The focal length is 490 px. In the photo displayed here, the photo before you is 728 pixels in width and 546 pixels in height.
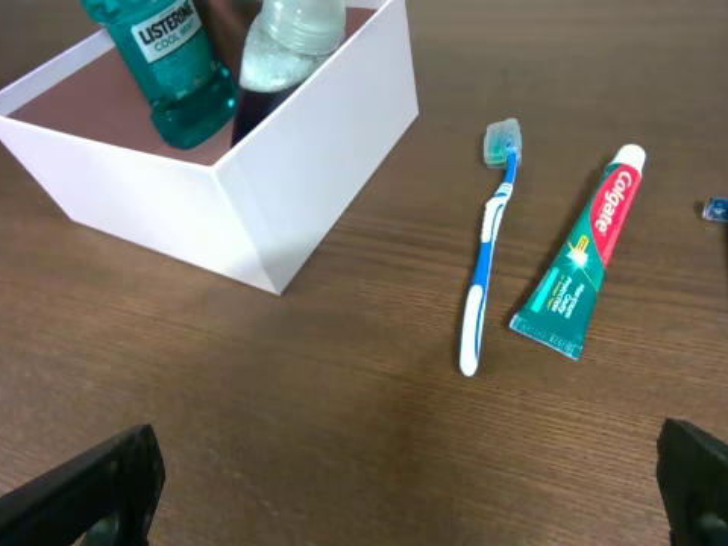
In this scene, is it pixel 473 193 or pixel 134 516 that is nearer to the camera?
pixel 134 516

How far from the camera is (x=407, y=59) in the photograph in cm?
33.7

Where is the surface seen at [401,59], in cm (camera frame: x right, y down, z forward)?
(2.6, -14.4, 33.1)

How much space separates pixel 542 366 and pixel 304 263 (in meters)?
0.149

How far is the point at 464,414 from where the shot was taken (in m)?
0.220

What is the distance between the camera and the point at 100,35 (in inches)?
13.68

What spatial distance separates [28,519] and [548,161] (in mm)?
319

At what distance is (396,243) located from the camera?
296 millimetres

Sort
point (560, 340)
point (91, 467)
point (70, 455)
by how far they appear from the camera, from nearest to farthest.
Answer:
point (91, 467) < point (560, 340) < point (70, 455)

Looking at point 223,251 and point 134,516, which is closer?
point 134,516

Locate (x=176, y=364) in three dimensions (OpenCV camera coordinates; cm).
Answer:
(-10.0, 4.9, 27.1)

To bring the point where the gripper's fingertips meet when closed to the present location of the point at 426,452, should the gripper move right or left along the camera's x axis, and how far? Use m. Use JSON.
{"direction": "right", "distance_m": 0.021}

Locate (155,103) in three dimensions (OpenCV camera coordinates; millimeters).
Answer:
(-154, -126, 374)

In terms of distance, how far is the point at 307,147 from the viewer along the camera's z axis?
0.267m

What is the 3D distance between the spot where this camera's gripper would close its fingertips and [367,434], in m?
0.135

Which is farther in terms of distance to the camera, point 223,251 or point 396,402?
point 223,251

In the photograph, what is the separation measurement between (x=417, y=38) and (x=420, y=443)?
1.279ft

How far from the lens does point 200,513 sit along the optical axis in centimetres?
21.6

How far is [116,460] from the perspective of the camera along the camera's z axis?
8.4 cm

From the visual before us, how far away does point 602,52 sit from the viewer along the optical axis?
392 millimetres

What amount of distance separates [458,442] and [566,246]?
115 millimetres

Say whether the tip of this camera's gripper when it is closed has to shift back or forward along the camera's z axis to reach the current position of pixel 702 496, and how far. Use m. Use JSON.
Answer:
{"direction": "back", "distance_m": 0.018}

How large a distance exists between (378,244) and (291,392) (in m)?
0.102

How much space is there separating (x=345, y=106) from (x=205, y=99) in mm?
153

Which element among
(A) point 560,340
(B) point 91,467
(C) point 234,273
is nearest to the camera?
(B) point 91,467

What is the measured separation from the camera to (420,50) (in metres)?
0.447

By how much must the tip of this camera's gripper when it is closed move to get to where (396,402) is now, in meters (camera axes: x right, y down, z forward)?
(0.009, 0.026, 0.136)
